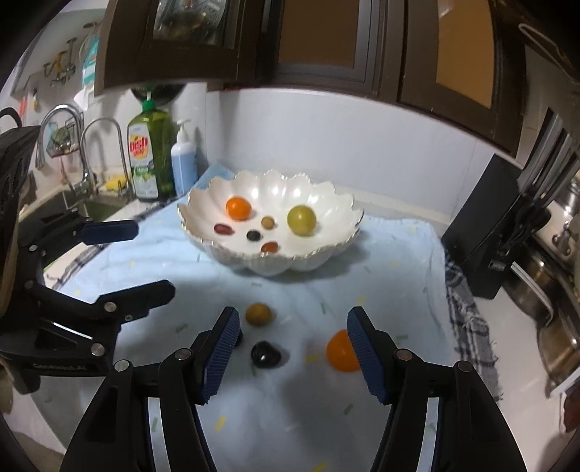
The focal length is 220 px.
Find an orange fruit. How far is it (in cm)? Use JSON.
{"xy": [340, 351], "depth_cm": 18.6}
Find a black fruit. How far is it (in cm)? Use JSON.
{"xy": [265, 355], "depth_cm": 18.4}
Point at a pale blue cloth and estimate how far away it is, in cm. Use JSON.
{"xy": [275, 410], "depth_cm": 15.7}
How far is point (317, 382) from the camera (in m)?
0.181
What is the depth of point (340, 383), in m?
0.181
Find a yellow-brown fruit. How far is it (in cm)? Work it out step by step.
Position in the image: (258, 314)
Opposite edges: (247, 320), (270, 308)
Size in the image = sqrt((270 - 247)^2 + (320 - 308)^2) = 26 px
Actual size ≈ 2.8 cm
Depth = focal length * actual size / size in the image = 220 * 2.8 / 26 = 23.7 cm
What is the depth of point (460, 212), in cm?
34.2
